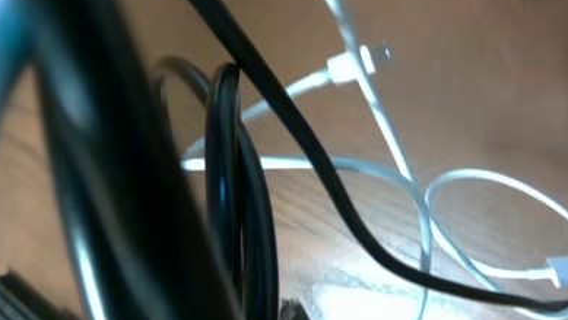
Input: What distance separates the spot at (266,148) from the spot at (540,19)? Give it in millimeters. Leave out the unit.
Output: 187
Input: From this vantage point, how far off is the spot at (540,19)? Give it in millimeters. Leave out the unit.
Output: 275
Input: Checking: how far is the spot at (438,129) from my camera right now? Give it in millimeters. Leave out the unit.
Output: 300
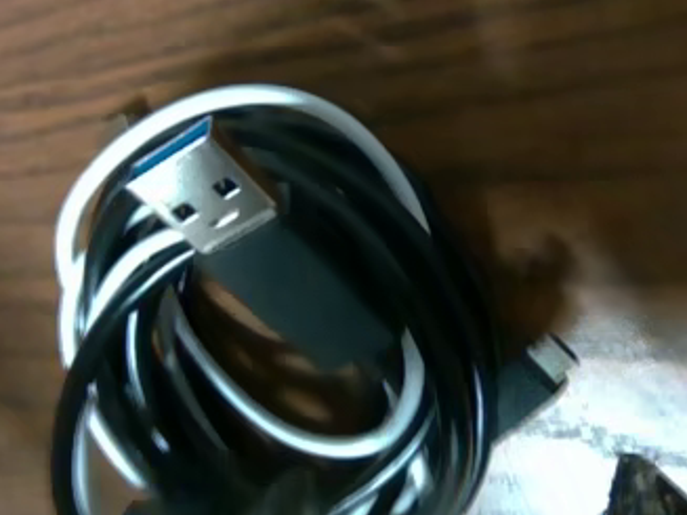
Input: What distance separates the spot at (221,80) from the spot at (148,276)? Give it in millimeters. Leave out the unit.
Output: 43
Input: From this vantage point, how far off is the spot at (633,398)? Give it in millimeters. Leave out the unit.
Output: 116
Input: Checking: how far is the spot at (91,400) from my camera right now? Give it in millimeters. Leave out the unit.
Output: 135
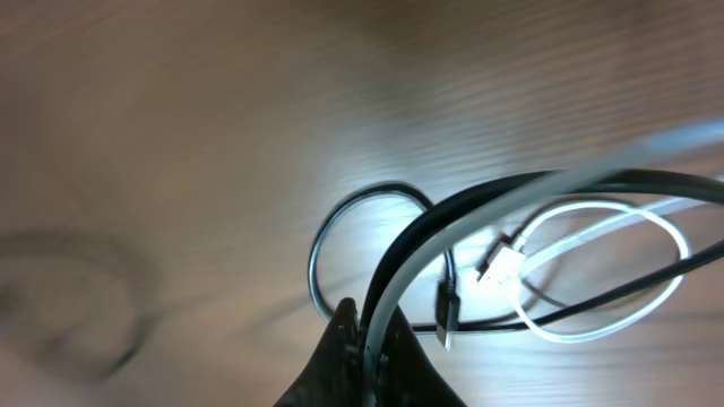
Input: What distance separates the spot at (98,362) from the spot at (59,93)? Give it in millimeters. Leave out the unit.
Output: 229
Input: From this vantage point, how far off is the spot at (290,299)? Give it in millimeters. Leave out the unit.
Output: 237
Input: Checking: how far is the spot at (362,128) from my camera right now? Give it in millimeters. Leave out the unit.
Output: 182
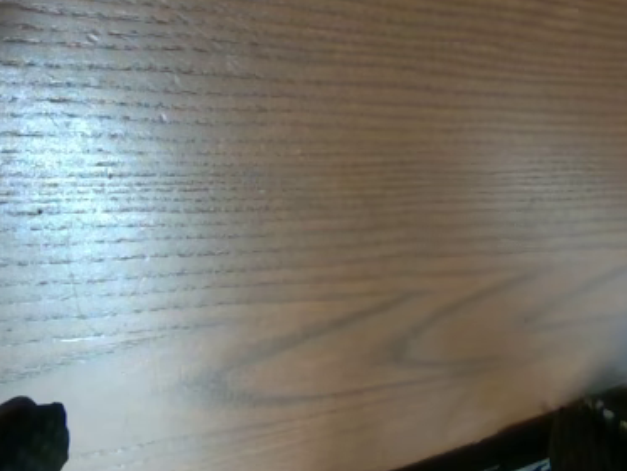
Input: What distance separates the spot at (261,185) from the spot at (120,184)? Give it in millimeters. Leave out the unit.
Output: 42
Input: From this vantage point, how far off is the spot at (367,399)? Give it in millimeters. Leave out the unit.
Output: 299
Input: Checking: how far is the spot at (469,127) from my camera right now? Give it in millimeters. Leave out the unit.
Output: 191
